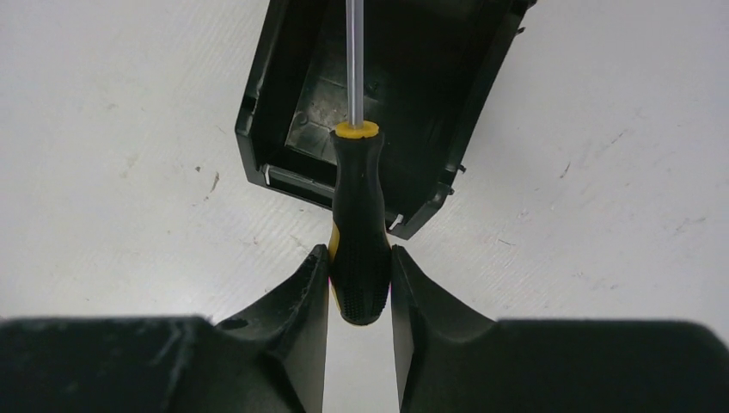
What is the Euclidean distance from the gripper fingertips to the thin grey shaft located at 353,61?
0.073 meters
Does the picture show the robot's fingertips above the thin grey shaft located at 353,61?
no
